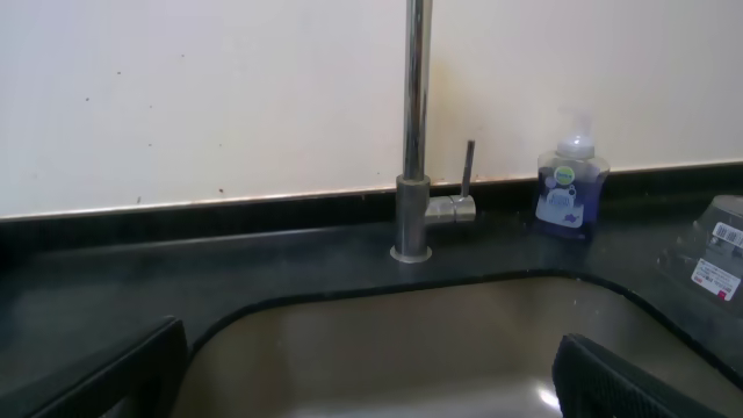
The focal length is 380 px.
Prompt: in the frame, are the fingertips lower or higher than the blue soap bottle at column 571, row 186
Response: lower

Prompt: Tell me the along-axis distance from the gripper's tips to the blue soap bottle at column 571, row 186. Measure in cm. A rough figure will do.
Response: about 35 centimetres

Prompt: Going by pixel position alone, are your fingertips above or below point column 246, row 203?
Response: below

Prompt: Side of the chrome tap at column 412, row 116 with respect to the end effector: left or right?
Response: right

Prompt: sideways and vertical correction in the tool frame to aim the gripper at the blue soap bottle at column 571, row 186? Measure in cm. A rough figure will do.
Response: 23 centimetres to the right, 11 centimetres down

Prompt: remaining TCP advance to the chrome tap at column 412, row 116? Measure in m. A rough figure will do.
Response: about 0.31 metres

